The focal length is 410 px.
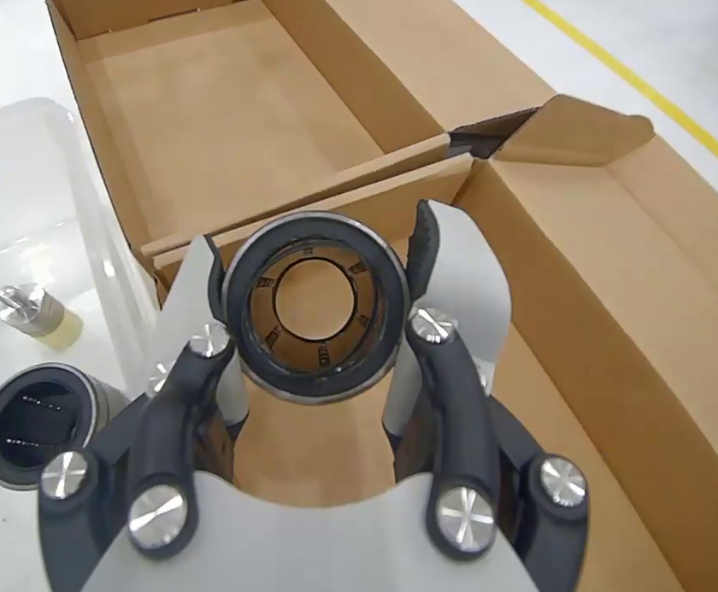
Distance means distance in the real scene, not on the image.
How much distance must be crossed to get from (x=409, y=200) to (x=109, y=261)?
0.588 ft

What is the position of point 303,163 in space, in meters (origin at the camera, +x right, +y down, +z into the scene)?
(-0.047, -0.108, 0.326)

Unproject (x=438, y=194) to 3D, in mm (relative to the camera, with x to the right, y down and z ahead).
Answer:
(54, -70, 280)

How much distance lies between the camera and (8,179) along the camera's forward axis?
0.23 m

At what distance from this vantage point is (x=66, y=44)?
28.6 cm

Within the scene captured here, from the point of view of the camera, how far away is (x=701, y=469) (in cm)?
21.7

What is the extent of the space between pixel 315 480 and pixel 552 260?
0.19m

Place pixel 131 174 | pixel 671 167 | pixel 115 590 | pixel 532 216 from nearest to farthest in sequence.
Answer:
1. pixel 115 590
2. pixel 532 216
3. pixel 131 174
4. pixel 671 167

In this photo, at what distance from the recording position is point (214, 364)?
0.283ft

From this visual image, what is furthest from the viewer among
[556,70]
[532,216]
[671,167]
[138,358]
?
[556,70]

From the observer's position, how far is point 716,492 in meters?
0.21

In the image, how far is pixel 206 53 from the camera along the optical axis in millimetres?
367

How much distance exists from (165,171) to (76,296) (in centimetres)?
11.4

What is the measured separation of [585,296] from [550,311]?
27mm

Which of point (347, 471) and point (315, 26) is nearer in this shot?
point (347, 471)

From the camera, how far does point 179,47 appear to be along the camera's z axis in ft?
1.20

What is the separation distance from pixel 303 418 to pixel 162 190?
0.20m

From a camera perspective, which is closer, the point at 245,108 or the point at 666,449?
the point at 666,449

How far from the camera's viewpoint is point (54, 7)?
305 mm

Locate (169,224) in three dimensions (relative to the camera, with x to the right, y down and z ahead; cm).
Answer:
(-14.0, -5.2, 29.0)

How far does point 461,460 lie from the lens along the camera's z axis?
71mm

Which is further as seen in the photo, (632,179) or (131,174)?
(632,179)

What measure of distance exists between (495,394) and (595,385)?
5.8cm
